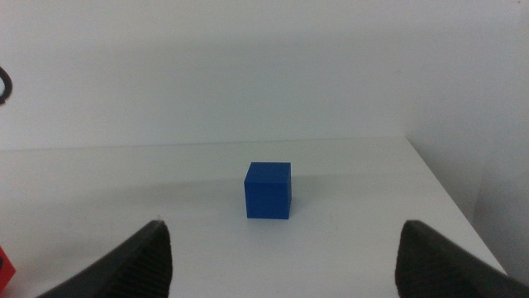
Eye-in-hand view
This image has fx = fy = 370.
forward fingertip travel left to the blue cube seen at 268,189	283 millimeters
